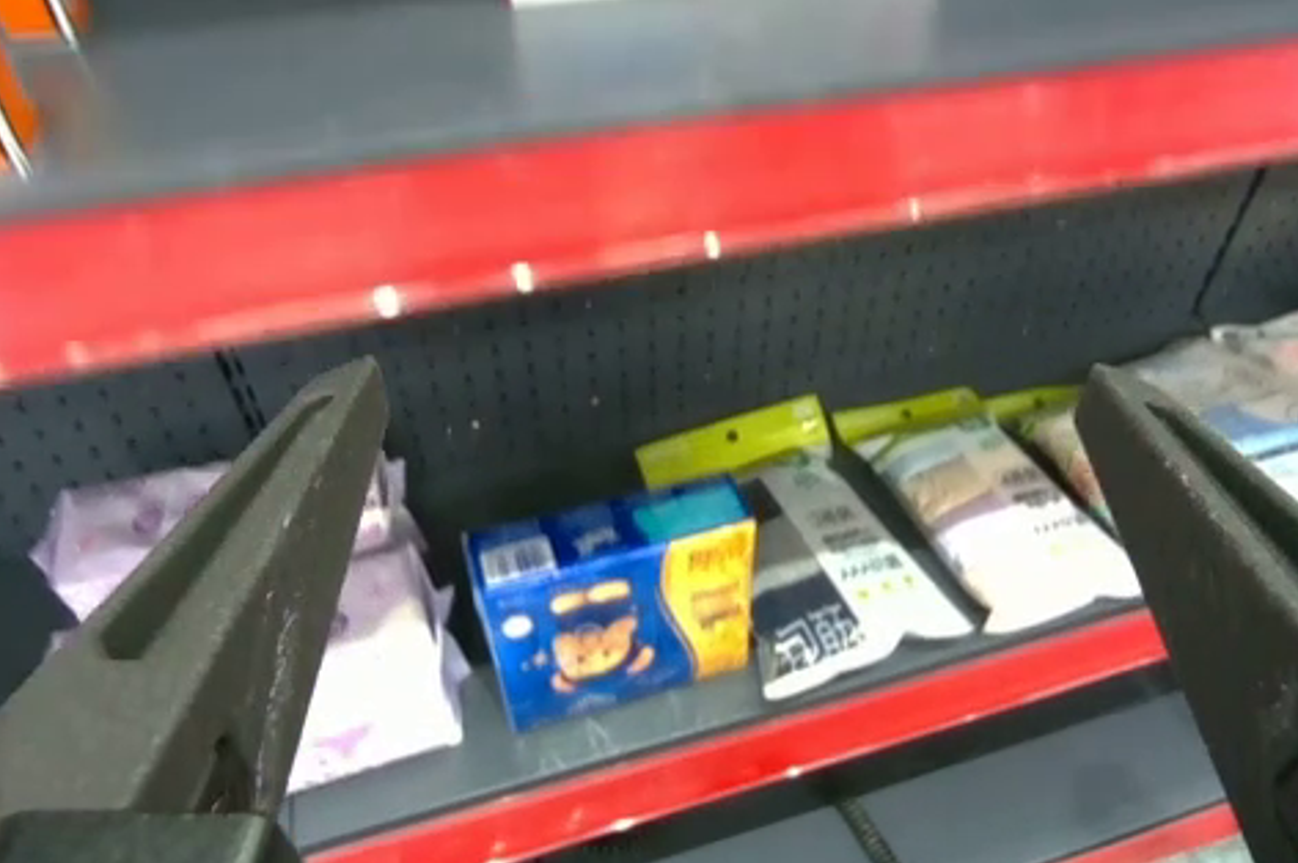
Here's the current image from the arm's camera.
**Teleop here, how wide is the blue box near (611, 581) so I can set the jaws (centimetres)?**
15.6 centimetres wide.

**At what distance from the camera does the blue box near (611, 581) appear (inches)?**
19.8 inches.

